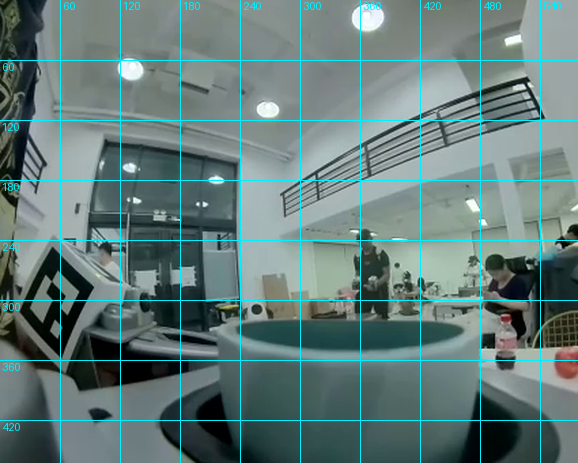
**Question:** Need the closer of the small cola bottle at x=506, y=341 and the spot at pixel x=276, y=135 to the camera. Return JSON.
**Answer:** {"estimate": "small cola bottle at x=506, y=341"}

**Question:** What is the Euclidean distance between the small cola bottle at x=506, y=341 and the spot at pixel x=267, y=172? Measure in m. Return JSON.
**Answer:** {"estimate_m": 6.41}

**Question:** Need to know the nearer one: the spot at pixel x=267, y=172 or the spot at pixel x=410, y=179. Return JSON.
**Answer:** {"estimate": "spot at pixel x=410, y=179"}

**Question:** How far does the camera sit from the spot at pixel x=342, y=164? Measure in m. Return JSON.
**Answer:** {"estimate_m": 4.42}

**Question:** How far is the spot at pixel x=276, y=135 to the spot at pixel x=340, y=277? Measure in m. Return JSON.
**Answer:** {"estimate_m": 5.00}

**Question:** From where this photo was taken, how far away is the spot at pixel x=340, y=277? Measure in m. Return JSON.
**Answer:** {"estimate_m": 6.95}

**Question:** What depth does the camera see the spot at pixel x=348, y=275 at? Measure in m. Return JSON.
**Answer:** {"estimate_m": 7.15}

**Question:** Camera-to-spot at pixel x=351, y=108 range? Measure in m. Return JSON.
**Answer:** {"estimate_m": 4.42}

